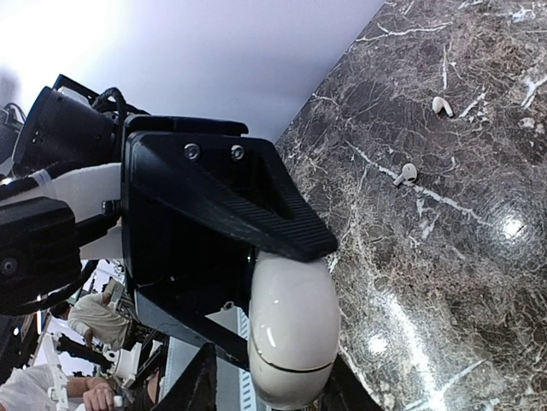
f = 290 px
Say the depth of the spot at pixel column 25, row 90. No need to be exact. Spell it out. Fifty-nine centimetres
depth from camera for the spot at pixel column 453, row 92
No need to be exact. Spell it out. Twenty-six centimetres
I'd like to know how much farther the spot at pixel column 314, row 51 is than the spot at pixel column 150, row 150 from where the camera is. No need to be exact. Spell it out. Fifty-one centimetres
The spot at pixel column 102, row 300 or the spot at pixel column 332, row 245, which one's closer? The spot at pixel column 332, row 245
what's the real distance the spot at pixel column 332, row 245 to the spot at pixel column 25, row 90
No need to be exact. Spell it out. Ninety-two centimetres
